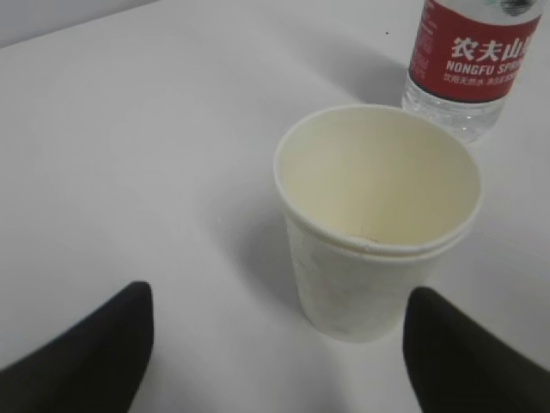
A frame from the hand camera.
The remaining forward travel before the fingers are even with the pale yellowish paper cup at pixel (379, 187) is 7.8 centimeters.
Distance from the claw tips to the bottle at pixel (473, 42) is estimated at 18.8 centimeters.
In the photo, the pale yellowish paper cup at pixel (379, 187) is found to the right of the gripper.
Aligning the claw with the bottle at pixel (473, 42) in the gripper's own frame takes 10.3 centimeters to the right and 6.6 centimeters up.
